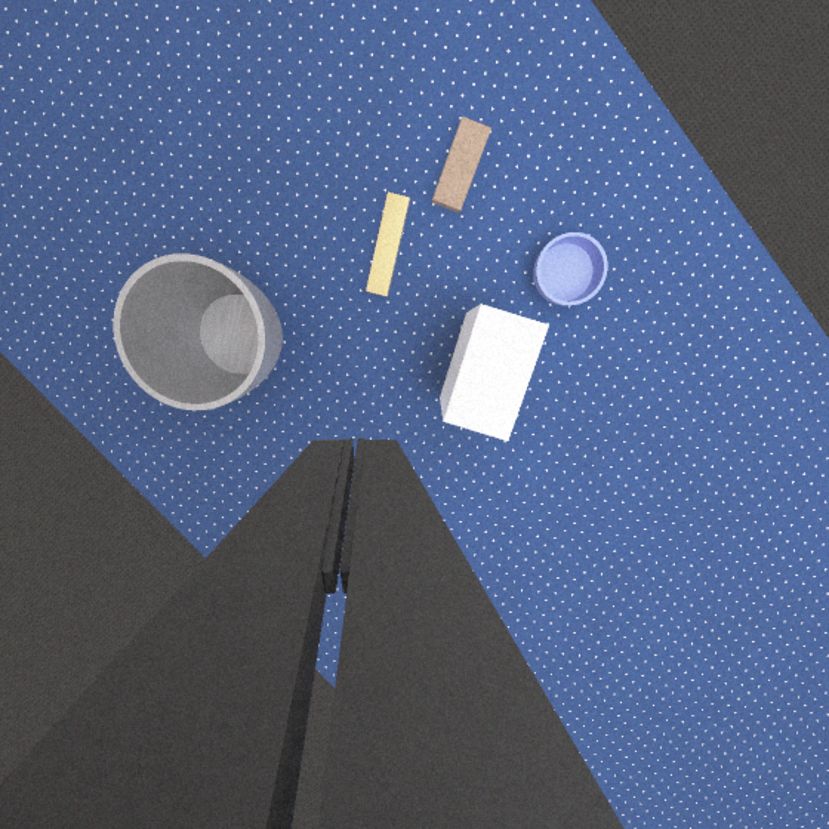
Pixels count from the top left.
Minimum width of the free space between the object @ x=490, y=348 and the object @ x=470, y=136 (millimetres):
82
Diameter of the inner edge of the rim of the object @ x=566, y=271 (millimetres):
51
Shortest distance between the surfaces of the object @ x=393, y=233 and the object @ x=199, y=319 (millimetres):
77
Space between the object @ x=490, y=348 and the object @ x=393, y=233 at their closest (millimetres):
70
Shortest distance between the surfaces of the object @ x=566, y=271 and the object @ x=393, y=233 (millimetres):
115
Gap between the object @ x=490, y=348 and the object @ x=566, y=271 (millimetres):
32
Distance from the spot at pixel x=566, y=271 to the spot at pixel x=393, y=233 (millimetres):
150
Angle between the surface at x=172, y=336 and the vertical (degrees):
14
